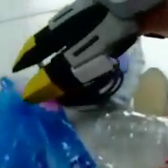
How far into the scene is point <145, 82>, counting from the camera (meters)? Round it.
Maybe 0.22 meters.
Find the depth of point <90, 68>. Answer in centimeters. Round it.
Maybe 16 centimeters.
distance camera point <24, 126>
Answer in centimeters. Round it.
Somewhere near 16 centimeters.
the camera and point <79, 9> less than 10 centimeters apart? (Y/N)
N
